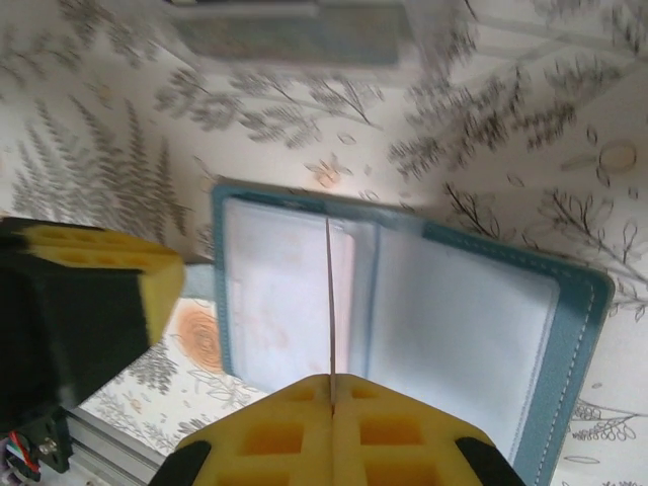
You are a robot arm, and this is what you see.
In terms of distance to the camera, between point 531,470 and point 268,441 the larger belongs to point 531,470.
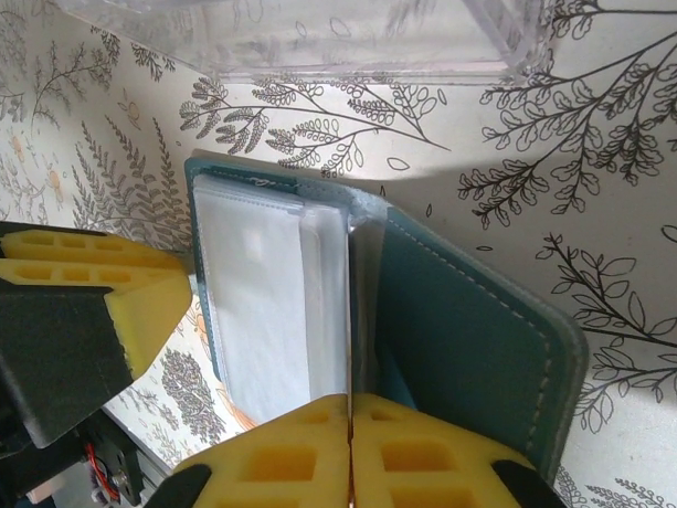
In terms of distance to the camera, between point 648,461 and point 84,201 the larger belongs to point 84,201.
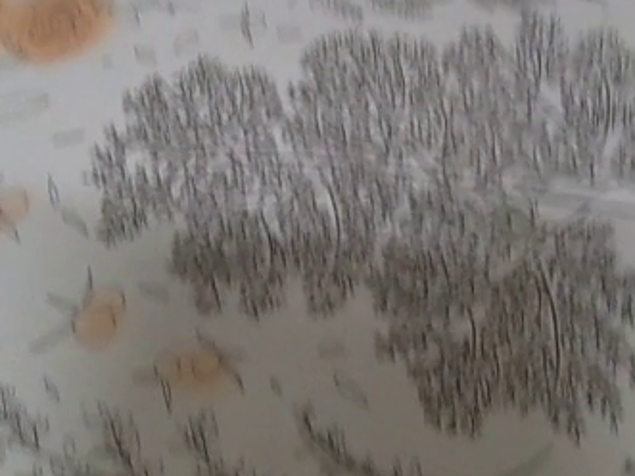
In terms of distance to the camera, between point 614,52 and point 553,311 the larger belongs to point 614,52.
